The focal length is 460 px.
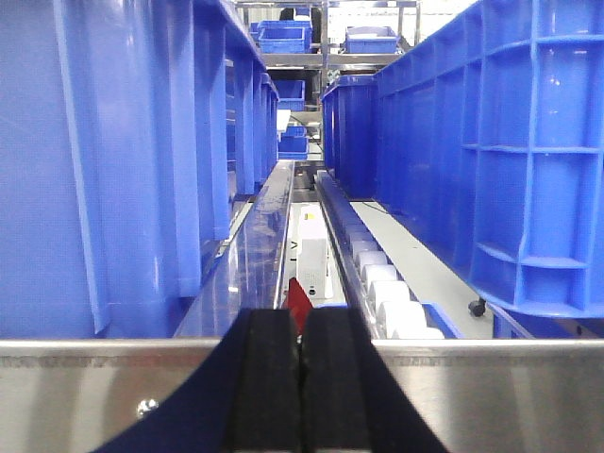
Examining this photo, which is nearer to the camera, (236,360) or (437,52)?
(236,360)

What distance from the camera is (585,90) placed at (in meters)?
0.218

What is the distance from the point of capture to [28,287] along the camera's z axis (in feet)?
0.633

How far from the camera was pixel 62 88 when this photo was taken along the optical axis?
0.590 feet

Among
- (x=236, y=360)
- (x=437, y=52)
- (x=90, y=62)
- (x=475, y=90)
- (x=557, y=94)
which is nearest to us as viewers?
(x=236, y=360)

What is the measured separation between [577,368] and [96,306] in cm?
19.7

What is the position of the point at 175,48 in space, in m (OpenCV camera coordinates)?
(-0.052, -0.071, 0.212)

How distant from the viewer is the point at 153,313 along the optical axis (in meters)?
0.215

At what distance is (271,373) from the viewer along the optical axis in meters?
0.082

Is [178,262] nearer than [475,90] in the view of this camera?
Yes

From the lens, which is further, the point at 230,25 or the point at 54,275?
the point at 230,25

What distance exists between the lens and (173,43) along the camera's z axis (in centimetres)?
21.2

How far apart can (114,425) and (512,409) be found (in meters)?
0.154

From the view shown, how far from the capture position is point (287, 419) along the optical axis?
71mm

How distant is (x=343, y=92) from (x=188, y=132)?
0.457 meters

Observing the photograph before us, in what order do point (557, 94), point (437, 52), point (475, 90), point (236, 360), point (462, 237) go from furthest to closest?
1. point (437, 52)
2. point (462, 237)
3. point (475, 90)
4. point (557, 94)
5. point (236, 360)

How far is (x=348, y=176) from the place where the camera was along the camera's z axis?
0.668 metres

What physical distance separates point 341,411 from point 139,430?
3.0cm

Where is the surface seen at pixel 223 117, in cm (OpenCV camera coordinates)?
(-4.4, -5.8, 30.9)

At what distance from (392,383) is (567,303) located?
20.0cm

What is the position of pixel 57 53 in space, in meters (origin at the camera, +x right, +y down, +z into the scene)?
(-0.087, -0.057, 0.176)

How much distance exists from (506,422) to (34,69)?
222 mm

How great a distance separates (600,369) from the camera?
0.184 metres
